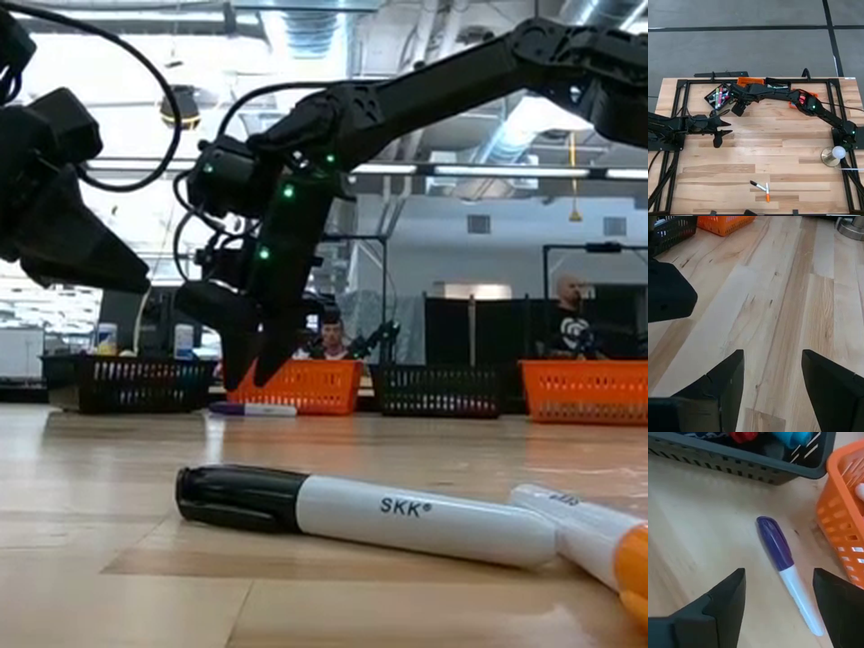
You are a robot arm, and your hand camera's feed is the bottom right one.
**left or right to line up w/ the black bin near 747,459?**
left

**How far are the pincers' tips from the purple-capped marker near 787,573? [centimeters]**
2.0 centimeters

